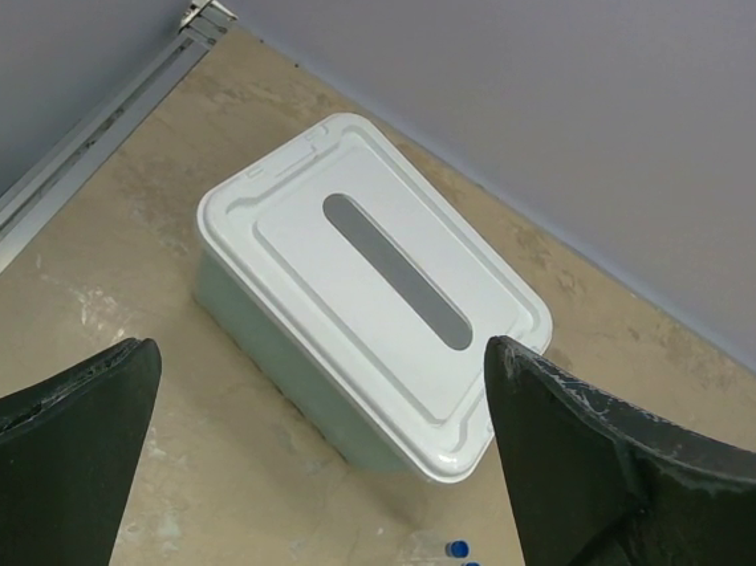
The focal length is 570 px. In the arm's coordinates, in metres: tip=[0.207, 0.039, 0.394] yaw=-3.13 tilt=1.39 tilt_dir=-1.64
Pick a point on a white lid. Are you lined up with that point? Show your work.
White lid: at (342, 241)
Going straight down, the gripper lands at: (128, 512)
Offset right in the image ≈ 0.110 m
Offset up in the image ≈ 0.191 m
Image right, in the arm's axes = (cos(yaw), sin(yaw)) = (cos(-3.13), sin(-3.13)) = (-1.000, -0.012)
Image up, in the arm's axes = (-sin(yaw), cos(yaw)) = (0.012, -1.000)
Move = offset right * image right + offset up * image up = 0.110 * (-1.000, -0.012) + 0.191 * (0.012, -1.000) = (-0.108, -0.192) m
Target = tip + move = (0.207, 0.039) + (-0.108, -0.192) = (0.099, -0.153) m
Distance to move = sqrt((-0.108)^2 + (-0.192)^2) = 0.220 m
Lined up (within 0.02 m)? 0.220 >= 0.02, so no
